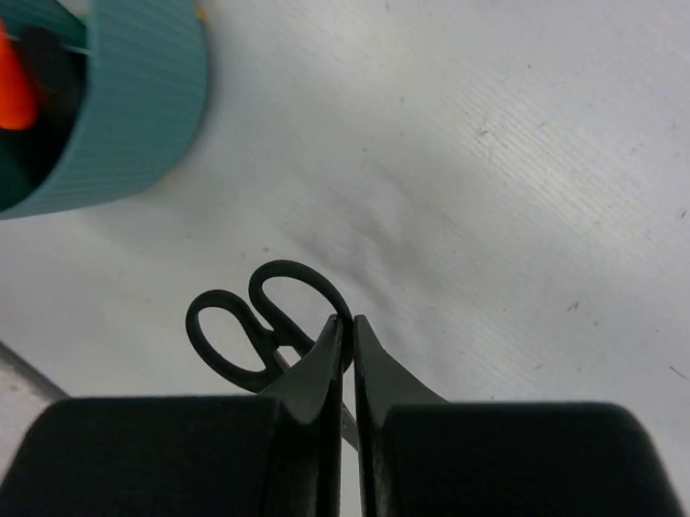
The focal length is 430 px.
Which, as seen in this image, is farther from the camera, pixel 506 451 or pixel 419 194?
pixel 419 194

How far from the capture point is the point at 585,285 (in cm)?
21.6

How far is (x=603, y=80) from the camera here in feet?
0.63

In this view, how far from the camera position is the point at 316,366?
97mm

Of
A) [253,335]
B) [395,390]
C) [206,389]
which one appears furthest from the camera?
[206,389]

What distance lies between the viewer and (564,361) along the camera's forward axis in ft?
0.74

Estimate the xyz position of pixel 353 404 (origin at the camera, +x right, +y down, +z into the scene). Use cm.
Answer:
(0.0, 2.5, 7.5)

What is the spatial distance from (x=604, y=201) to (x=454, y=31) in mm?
110

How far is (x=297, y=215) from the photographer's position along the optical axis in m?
0.24

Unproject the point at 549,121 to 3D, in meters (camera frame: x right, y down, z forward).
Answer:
(0.094, -0.069, 0.202)

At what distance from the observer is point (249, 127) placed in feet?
0.76

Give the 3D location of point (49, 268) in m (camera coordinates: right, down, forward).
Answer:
(-0.205, 0.002, 0.282)

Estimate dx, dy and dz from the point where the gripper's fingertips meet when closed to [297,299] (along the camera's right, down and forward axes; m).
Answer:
(-0.032, 0.003, 0.101)

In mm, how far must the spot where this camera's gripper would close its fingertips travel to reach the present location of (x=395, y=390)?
68

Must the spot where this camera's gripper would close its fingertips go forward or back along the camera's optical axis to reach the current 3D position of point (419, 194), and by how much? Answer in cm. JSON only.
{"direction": "forward", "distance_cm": 7.2}

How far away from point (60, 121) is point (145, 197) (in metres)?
0.11

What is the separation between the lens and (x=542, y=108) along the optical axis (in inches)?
7.91

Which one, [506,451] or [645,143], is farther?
[645,143]

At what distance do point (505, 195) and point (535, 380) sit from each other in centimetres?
10.4

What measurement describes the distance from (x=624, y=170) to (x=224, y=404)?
224 mm

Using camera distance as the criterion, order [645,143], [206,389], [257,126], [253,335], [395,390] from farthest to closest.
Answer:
[206,389], [257,126], [645,143], [253,335], [395,390]

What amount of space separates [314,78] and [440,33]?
0.07m

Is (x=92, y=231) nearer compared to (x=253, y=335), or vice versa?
(x=253, y=335)

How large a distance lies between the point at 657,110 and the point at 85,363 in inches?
14.59

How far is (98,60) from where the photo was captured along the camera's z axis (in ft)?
0.47

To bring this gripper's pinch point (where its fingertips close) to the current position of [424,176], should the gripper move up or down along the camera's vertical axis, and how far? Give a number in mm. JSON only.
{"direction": "up", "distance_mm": 64}

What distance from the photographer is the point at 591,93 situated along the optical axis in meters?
0.20
